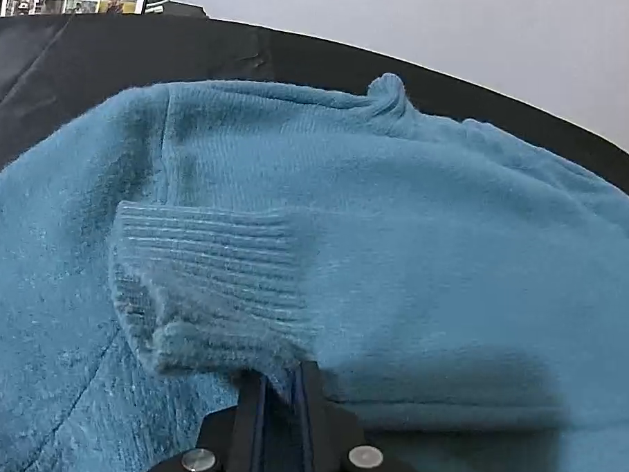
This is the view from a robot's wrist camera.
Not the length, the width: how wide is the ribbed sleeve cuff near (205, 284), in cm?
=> Close to 6 centimetres.
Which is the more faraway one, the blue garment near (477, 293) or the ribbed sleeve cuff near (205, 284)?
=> Looks like the blue garment.
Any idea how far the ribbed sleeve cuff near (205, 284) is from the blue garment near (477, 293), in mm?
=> Roughly 116 millimetres.
